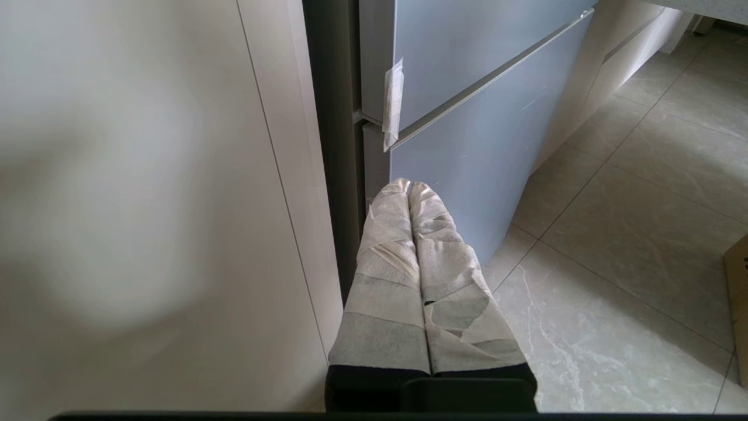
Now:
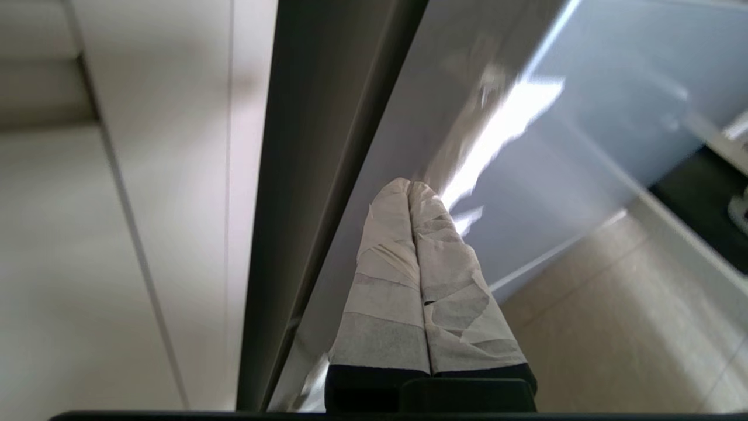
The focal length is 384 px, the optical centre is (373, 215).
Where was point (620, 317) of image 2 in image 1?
[667, 160]
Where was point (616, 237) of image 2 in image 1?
[635, 97]
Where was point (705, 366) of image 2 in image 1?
out of view
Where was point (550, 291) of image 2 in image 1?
[589, 161]
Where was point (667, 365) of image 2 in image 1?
[730, 184]
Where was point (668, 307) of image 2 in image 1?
[713, 137]
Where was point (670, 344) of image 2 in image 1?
[727, 166]
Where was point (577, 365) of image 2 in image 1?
[639, 211]
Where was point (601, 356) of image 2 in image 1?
[660, 197]
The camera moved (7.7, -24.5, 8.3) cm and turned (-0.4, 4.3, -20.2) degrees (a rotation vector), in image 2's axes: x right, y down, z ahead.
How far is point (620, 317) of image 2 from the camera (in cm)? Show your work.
Match in image 1: (667, 160)
Lens distortion: small
Without the rotation = (667, 160) rotated by (0.4, -4.3, 20.2) degrees = (625, 255)
Parallax in y = 255 − 317 = -62 px
Pixels from centre = 255 − 215 = 40 px
Depth = (focal length × move down − pixels from centre × move ahead) ÷ parallax = (384 × (-24.5) − 40 × 8.3) ÷ (-62) = (-9408 − 332) ÷ (-62) = -9740 ÷ (-62) = 157.1 cm
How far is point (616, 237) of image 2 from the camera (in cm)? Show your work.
Match in image 1: (635, 97)
Lens distortion: small
Without the rotation = (635, 97) rotated by (0.4, -4.3, 20.2) degrees = (619, 188)
Parallax in y = 188 − 237 = -49 px
Pixels from centre = 188 − 215 = -27 px
Depth = (focal length × move down − pixels from centre × move ahead) ÷ parallax = (384 × (-24.5) − (-27) × 8.3) ÷ (-49) = (-9408 − (-224.1)) ÷ (-49) = -9183.9 ÷ (-49) = 187.4 cm
